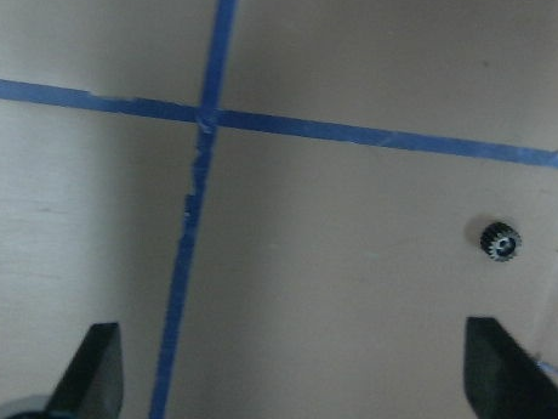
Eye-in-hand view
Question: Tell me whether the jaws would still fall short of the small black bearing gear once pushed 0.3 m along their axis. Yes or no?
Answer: No

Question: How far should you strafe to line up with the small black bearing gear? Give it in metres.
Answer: 0.14 m right

